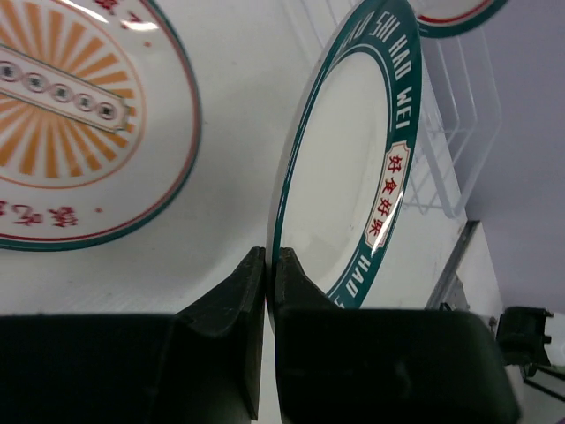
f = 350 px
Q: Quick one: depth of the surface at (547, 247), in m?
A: 0.746
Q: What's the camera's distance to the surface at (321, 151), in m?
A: 0.182
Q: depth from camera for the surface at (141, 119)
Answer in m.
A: 0.270
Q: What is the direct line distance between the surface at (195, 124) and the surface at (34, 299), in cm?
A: 17.9
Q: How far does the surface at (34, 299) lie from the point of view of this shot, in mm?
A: 218
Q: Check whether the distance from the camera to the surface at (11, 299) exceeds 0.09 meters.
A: Yes
